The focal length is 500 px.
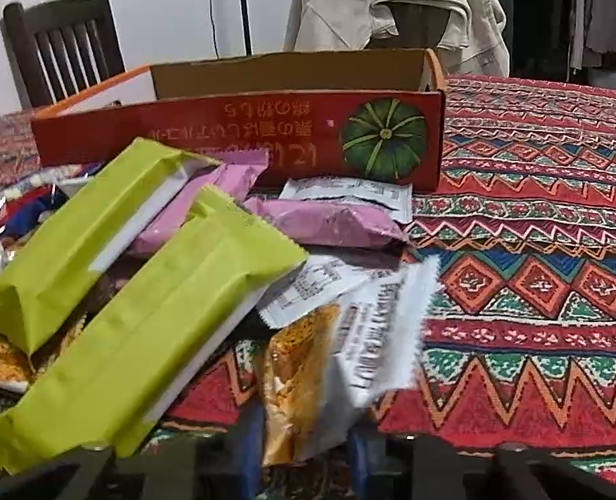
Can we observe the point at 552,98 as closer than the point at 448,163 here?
No

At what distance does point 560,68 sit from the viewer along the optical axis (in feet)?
9.48

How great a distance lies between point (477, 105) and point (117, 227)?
467 millimetres

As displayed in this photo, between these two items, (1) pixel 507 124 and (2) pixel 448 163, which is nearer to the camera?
(2) pixel 448 163

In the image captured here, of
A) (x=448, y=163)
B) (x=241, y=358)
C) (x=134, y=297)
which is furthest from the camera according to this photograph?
(x=448, y=163)

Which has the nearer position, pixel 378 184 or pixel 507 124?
pixel 378 184

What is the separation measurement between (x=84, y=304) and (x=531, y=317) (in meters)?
0.20

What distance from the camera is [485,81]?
0.67m

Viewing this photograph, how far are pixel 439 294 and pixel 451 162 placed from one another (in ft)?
0.59

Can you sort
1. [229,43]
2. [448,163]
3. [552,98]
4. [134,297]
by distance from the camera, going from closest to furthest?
[134,297] → [448,163] → [552,98] → [229,43]

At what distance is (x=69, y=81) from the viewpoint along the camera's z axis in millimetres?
1040

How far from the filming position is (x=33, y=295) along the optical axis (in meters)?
0.18

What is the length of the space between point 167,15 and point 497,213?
1.51 meters

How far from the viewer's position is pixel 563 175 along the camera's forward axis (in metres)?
0.36

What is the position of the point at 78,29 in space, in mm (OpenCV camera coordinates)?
(-567, -562, 1063)

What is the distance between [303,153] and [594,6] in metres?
3.25

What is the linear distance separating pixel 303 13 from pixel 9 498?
50.36 inches

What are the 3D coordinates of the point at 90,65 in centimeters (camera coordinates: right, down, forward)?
(-55.0, -48.2, 112.5)

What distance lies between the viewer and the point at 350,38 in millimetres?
1164

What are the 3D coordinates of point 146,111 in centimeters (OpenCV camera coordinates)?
(-11.6, -10.2, 33.8)

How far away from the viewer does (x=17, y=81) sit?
0.90m

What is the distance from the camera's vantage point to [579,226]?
11.20 inches

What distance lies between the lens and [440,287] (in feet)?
0.78
